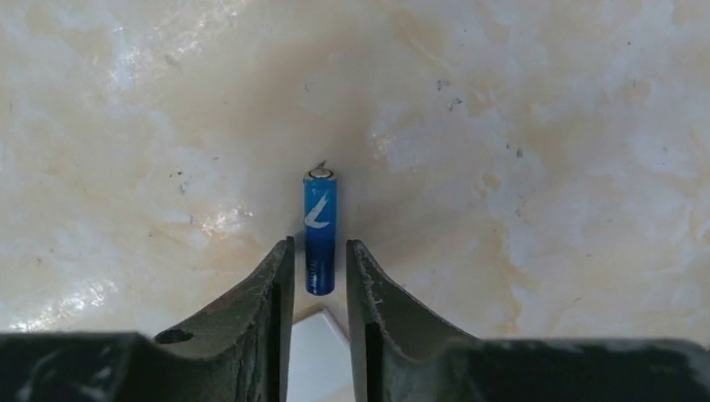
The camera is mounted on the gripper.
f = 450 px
> Give me the depth of the point at (381, 401). [m] Leave out the unit.
0.074
> Find the depth of the point at (218, 124). [m] Leave out the unit.
0.132
> Between the point at (336, 212) and the point at (419, 286), how far is it? [m] Leave out the unit.
0.045
> Find the distance between the point at (218, 124) and the point at (295, 55). [m] Leave out the unit.
0.031
> Find the real distance, not the image one, between the point at (108, 308) and the point at (381, 401). [m] Leave out the unit.
0.124
> Taking 0.2 m as the threshold, is the point at (295, 55) beyond it from the camera?
no
